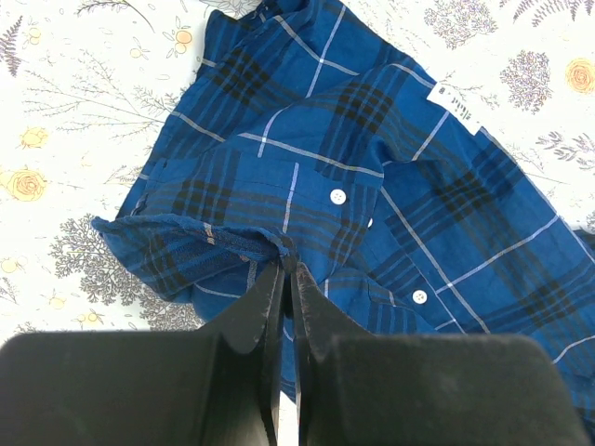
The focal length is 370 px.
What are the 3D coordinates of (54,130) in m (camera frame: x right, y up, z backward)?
(-0.192, 0.078, -0.294)

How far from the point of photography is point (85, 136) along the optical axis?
29.7cm

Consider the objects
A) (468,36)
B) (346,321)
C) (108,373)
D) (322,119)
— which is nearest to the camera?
(108,373)

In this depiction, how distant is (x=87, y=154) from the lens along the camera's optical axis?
11.72 inches

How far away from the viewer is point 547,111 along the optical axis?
358mm

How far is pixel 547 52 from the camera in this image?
35.7cm

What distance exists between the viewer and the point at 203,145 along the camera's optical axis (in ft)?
0.97

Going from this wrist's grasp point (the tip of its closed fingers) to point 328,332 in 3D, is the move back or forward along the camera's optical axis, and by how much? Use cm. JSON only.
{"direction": "back", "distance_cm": 7.1}

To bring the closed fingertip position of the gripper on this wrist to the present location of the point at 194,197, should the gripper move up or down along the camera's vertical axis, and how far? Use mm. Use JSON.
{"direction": "up", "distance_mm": 38}

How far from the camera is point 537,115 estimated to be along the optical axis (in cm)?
35.7

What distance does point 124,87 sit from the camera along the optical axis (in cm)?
30.1

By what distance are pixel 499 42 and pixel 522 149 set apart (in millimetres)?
106

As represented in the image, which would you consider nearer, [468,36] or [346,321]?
[346,321]

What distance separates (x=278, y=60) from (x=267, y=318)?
0.27m

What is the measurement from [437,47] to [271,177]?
8.41 inches

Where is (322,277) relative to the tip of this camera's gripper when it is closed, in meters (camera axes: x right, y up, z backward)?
(0.025, -0.020, -0.124)

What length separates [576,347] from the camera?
1.025 ft

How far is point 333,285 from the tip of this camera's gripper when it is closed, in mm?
144

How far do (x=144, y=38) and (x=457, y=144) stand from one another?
27.2cm

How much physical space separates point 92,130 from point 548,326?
42.0 centimetres

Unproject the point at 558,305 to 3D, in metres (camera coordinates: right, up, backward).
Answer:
(0.227, -0.067, -0.305)

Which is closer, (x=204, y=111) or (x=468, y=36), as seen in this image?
(x=204, y=111)

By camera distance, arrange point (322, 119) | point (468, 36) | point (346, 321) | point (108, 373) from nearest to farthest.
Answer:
point (108, 373) < point (346, 321) < point (322, 119) < point (468, 36)

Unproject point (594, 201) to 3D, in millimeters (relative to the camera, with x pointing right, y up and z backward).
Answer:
(311, 26, -368)

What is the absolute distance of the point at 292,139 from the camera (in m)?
0.28

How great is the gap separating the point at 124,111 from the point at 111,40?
2.33 inches
